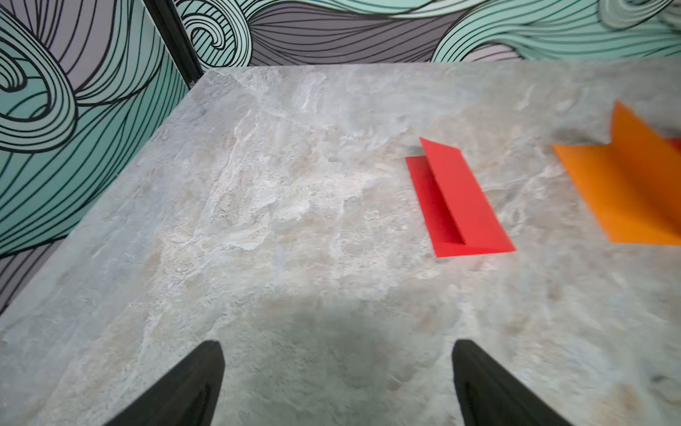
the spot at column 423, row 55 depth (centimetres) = 41.7
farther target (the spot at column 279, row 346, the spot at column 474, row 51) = spot at column 474, row 51
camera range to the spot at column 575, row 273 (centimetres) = 18.1
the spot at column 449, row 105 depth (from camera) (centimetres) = 32.7
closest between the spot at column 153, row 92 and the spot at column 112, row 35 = spot at column 112, row 35
